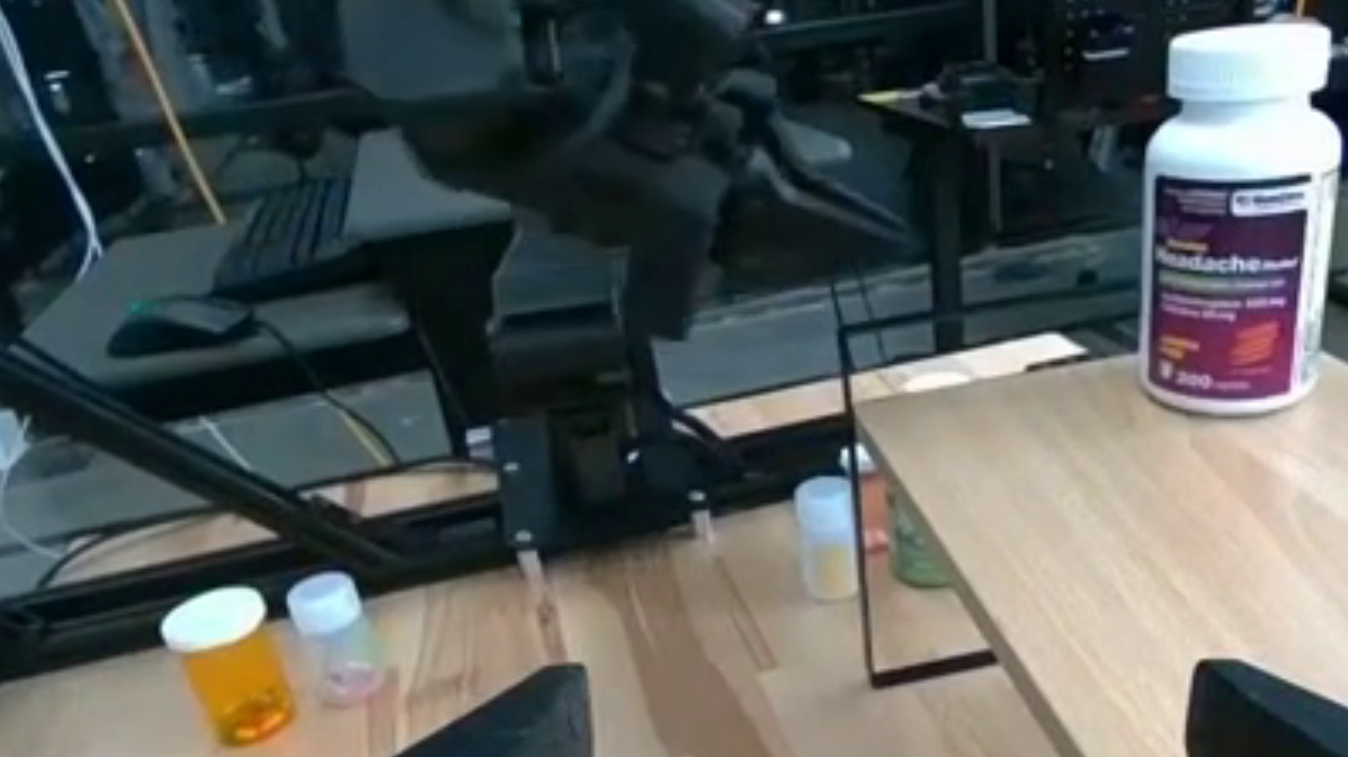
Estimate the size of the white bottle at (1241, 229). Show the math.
True span ≈ 13.3 cm
Edge pixels: (1233, 415), (1250, 26)
Apparent span = √((1250 − 1233)² + (415 − 26)²) = 389 px
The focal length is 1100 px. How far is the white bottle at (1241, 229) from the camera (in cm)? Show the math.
Distance = focal length × true span / apparent span = 1100 × 13.3 / 389 = 37.6 cm
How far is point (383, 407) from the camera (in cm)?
105.3
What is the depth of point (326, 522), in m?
0.666
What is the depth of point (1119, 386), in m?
0.446
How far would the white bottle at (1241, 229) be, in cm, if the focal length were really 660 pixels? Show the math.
Distance = focal length × true span / apparent span = 660 × 13.3 / 389 = 22.6 cm
